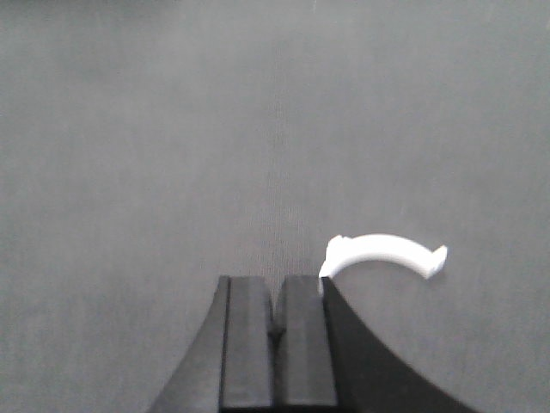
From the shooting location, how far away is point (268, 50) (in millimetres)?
682

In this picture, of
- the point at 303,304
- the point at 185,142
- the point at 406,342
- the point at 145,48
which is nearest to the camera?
the point at 303,304

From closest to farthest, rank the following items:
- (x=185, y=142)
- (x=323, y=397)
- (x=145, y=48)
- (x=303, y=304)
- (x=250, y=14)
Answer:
(x=323, y=397)
(x=303, y=304)
(x=185, y=142)
(x=145, y=48)
(x=250, y=14)

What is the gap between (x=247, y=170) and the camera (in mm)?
501

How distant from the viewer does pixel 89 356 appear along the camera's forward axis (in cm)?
35.9

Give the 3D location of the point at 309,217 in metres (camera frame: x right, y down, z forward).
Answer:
(0.039, 0.025, 0.449)

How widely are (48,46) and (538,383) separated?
809 mm

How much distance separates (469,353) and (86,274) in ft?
1.139

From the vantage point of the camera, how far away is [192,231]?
0.445 meters

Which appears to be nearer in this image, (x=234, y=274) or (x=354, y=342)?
(x=354, y=342)

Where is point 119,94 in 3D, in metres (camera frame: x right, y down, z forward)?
(-0.222, -0.143, 0.622)

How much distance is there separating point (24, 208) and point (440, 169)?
466mm

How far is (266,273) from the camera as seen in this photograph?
1.330ft

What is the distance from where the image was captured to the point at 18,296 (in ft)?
1.320

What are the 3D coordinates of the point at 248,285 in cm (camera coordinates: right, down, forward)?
(-0.6, 2.3, 10.8)

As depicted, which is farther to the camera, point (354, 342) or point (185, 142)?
point (185, 142)

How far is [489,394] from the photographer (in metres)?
0.321

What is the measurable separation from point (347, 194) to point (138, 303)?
239 millimetres

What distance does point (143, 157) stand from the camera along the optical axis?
526 millimetres

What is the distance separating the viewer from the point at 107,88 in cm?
63.4

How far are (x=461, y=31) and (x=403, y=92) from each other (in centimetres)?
20.0

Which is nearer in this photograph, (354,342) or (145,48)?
(354,342)

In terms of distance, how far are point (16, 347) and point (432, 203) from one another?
0.413m
